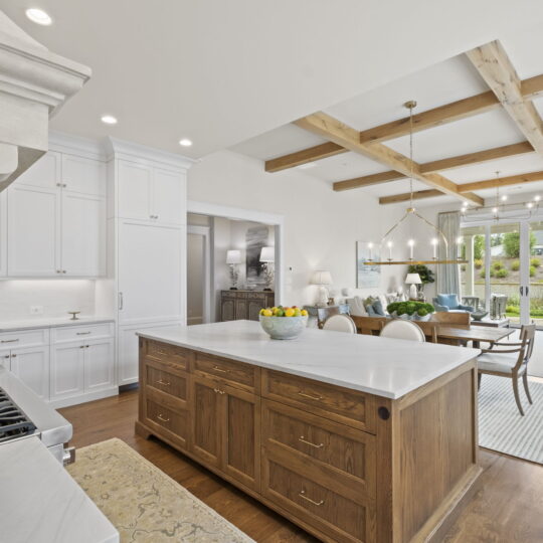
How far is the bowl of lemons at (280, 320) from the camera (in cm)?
251.5
